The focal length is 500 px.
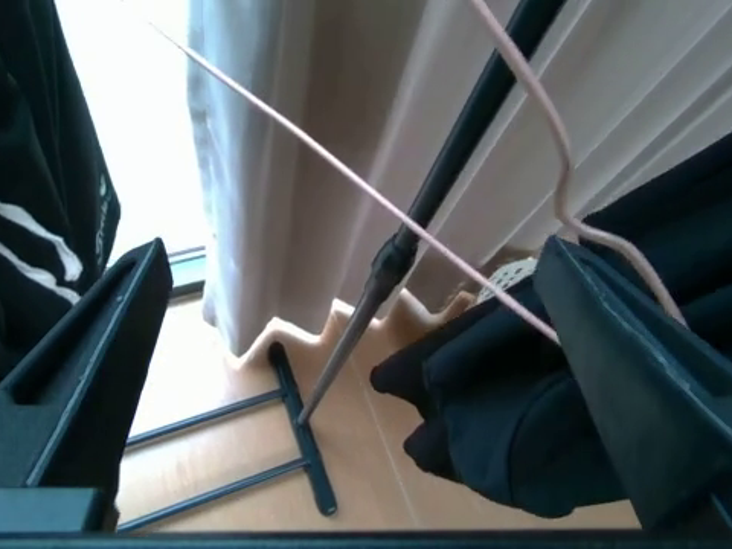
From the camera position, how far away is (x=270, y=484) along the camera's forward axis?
106.2 centimetres

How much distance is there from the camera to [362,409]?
1.188 m

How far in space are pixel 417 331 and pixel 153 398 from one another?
676 mm

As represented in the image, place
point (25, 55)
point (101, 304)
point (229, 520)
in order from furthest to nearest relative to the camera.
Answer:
point (229, 520), point (25, 55), point (101, 304)

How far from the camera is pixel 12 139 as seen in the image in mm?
233

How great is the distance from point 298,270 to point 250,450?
0.433 meters

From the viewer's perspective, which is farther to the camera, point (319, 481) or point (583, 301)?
point (319, 481)

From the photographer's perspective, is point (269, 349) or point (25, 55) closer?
point (25, 55)

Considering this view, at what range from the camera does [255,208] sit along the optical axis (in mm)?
662

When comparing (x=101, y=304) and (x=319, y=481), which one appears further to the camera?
(x=319, y=481)

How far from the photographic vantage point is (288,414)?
3.731ft

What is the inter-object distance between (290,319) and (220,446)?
32.5cm

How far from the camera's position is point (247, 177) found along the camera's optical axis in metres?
0.591

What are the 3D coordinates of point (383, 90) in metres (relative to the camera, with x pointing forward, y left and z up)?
(0.581, -0.019, 0.214)

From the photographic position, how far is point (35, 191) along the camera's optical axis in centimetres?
25.5

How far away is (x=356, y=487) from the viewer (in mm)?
1098

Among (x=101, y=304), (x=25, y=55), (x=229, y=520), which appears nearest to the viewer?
(x=101, y=304)

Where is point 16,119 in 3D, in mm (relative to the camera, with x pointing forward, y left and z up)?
(234, 177, 78)

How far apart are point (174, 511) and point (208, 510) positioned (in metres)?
0.068

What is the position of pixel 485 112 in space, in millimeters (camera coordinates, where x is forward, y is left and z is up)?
(298, -69, 95)

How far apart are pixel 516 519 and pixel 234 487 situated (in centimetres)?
63.7

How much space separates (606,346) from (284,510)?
1.062 m

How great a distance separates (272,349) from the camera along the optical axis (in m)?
1.200
